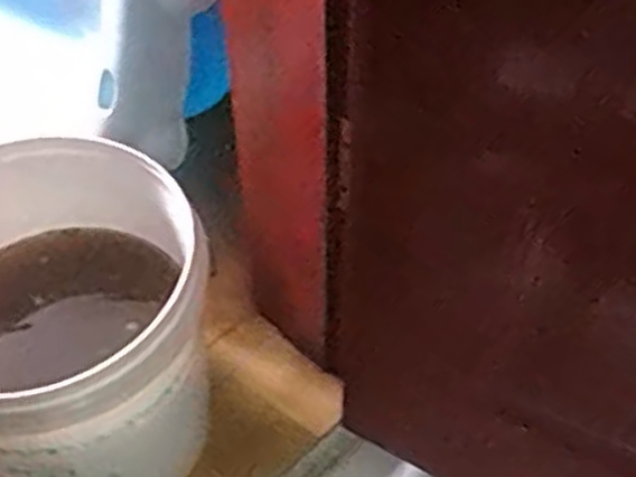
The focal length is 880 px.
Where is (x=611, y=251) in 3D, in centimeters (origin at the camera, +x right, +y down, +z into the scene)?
(19.0, 0.8, 56.6)

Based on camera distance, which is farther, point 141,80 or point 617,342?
point 141,80

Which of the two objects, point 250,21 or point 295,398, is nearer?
point 250,21

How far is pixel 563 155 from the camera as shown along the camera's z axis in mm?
537

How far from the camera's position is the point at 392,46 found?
1.882 ft

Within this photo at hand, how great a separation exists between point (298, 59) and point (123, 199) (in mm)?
247

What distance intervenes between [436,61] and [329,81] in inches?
4.02

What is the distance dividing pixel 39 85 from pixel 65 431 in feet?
2.83

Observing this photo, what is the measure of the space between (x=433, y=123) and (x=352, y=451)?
43.2cm

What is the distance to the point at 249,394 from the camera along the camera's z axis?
921mm

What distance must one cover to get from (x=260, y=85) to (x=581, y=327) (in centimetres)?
31.3

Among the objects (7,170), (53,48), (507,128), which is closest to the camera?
(507,128)

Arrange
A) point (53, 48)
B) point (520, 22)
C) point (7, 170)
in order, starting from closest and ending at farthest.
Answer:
1. point (520, 22)
2. point (7, 170)
3. point (53, 48)

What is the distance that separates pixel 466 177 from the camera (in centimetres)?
60.5

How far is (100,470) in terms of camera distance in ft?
2.42

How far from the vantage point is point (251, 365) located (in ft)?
3.04

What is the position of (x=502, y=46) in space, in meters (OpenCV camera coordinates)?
(0.107, -0.112, 0.513)

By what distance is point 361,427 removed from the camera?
33.94 inches

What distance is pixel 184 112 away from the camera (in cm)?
88.1

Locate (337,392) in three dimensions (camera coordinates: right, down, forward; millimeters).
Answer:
(20, 156, 887)

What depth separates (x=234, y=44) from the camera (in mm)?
714

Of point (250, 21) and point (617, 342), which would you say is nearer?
point (617, 342)

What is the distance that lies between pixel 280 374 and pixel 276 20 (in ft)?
1.33
